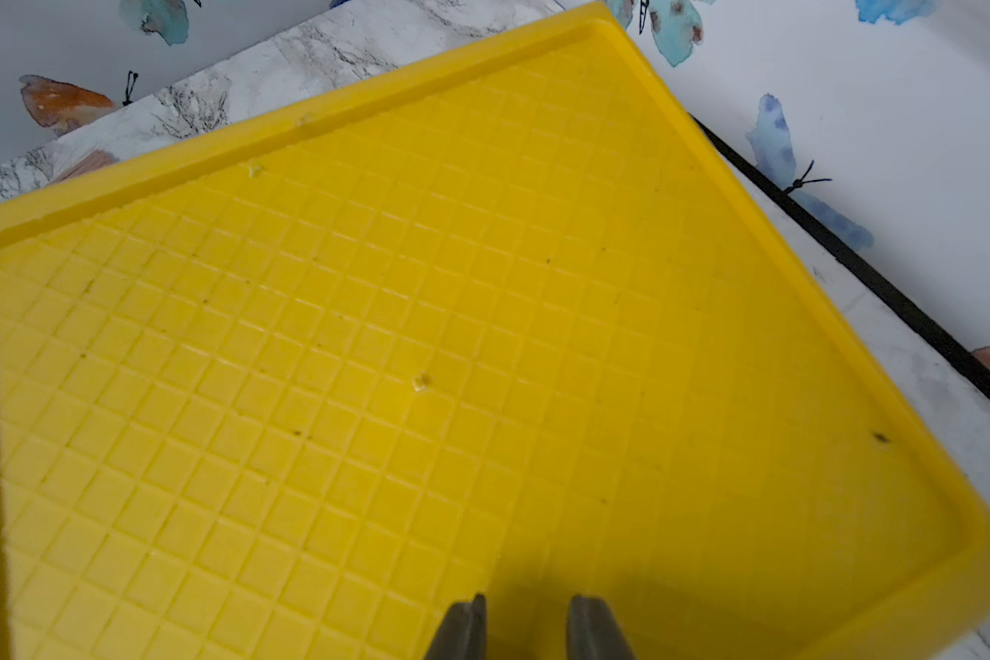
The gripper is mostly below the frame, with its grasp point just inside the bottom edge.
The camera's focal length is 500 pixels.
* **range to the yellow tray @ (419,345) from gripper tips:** 6.6 cm
